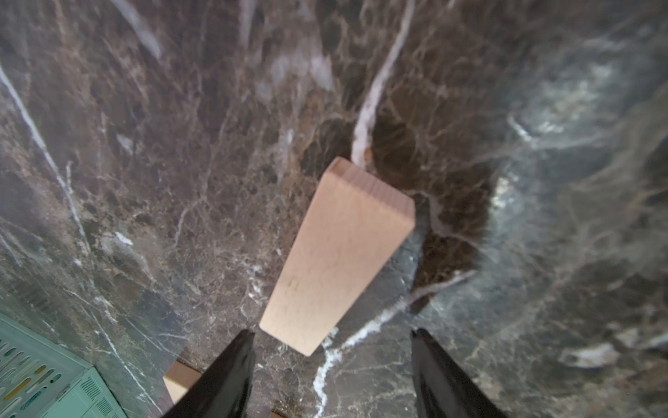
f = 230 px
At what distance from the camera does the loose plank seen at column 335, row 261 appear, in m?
0.077
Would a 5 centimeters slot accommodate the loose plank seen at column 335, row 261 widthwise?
yes
